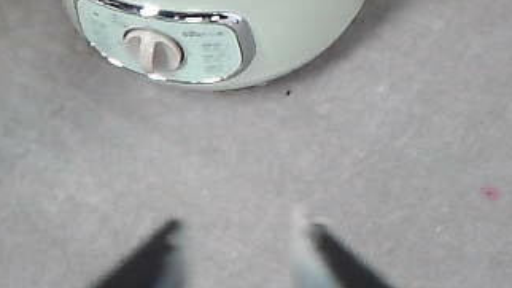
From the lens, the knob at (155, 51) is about 45.8 cm away.
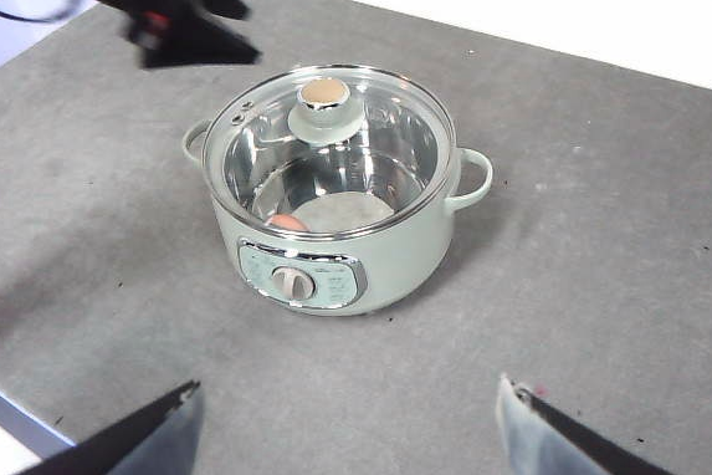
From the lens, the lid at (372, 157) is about 61.2 cm away.
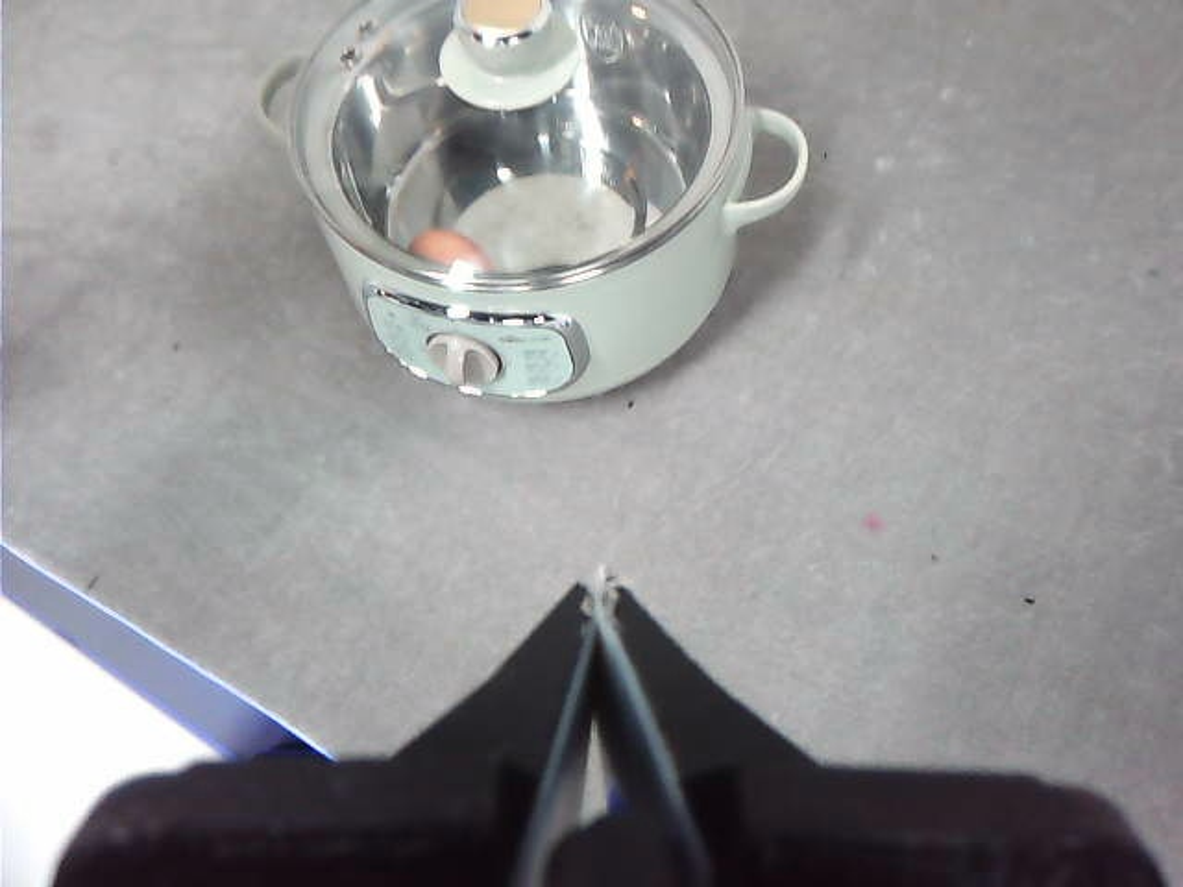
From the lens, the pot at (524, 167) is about 55.3 cm away.
